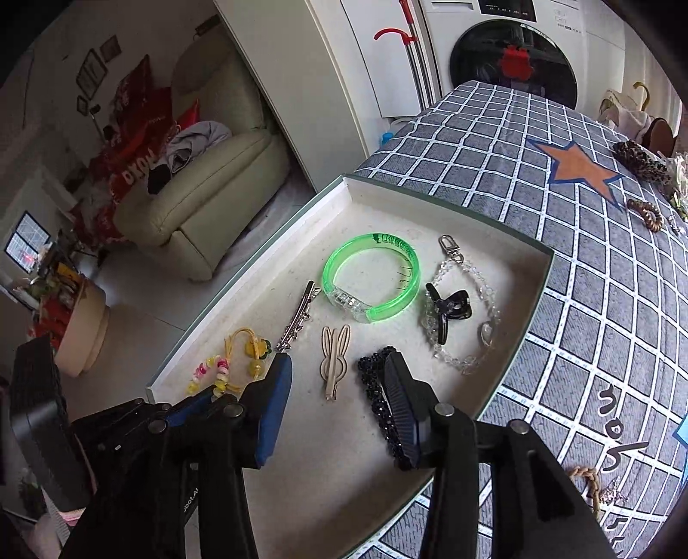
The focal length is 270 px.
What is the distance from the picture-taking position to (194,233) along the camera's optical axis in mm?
785

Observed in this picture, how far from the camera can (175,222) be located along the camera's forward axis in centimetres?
69.3

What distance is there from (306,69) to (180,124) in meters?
0.797

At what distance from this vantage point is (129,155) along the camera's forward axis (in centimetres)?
115.8

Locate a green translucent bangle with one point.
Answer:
[372, 277]

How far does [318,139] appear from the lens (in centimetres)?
79.4

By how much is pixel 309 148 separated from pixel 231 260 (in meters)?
0.640

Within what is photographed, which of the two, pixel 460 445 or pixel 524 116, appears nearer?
pixel 460 445

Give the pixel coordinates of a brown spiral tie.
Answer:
[645, 215]

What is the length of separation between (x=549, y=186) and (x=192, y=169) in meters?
0.924

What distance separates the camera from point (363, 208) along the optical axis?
260 millimetres

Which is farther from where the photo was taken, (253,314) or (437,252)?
(253,314)

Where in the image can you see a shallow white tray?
(543, 275)

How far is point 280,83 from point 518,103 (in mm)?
665

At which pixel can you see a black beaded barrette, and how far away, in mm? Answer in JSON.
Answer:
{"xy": [379, 396], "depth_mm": 158}

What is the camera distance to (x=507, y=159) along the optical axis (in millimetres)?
238

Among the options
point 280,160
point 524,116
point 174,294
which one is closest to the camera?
point 524,116

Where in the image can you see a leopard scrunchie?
(639, 161)

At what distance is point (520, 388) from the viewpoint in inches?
5.27

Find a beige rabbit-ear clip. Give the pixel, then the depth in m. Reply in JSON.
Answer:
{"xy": [333, 361], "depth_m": 0.182}

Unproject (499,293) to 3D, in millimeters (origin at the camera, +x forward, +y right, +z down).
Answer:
(167, 119, 0)

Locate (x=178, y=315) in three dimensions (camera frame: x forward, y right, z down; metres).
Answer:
(1.142, -0.785, 0.107)

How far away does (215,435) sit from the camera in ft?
0.208
